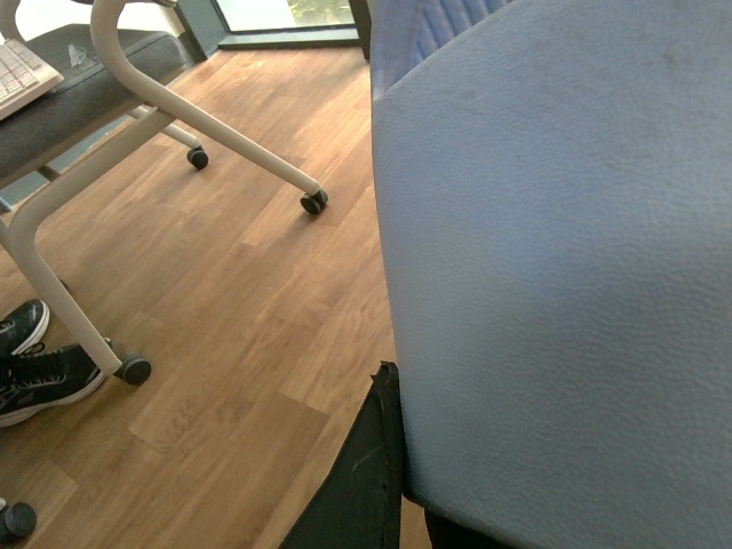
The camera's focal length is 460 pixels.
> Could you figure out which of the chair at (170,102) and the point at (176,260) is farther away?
point at (176,260)
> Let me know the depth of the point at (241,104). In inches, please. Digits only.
58.9
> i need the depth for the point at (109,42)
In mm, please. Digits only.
561
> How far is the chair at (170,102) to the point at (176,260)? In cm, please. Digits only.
46.8
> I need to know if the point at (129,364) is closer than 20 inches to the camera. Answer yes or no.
no
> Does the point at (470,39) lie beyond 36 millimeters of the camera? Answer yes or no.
yes
